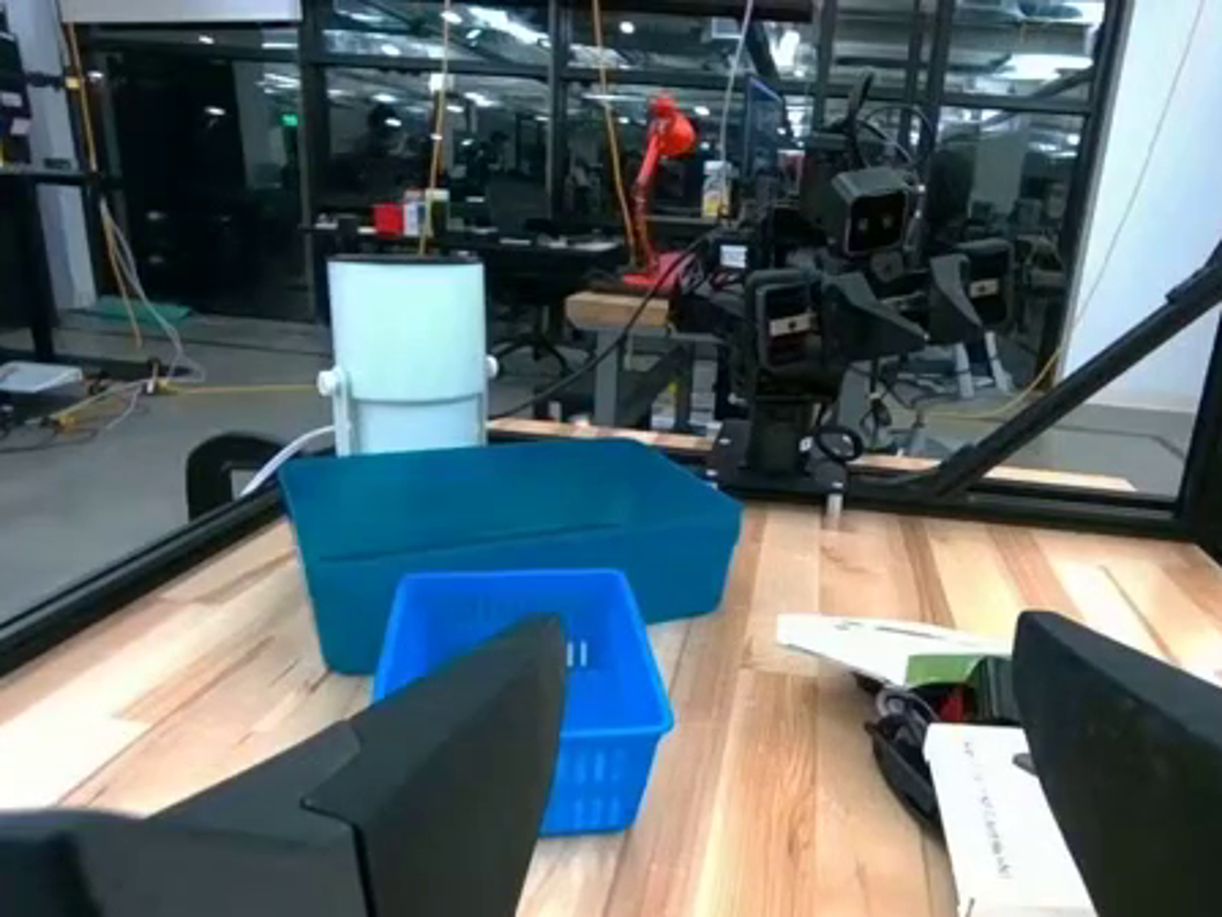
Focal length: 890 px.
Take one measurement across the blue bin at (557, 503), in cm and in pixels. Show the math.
Physical size ≈ 24.3 cm
Edge pixels: (305, 568), (737, 536)
Size in pixels = √((737 − 305)² + (568 − 536)²) = 433 px
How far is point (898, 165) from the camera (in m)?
0.648
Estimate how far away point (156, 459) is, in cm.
329.8
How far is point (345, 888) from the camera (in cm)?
5.7
